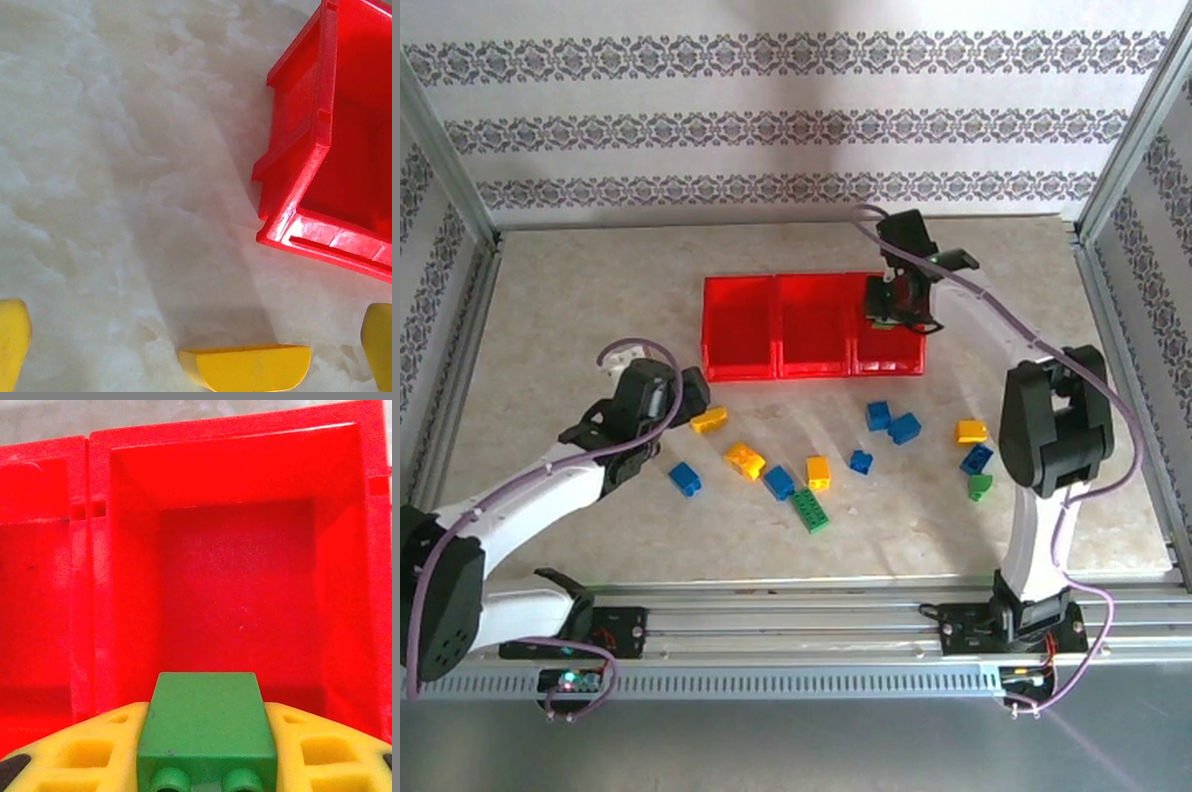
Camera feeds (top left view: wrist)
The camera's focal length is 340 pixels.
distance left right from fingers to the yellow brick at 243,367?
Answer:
Right 2.3 centimetres
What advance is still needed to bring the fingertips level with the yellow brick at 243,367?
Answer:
Approximately 3.9 centimetres
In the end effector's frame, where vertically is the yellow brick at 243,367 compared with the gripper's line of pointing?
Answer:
Down 7.2 centimetres
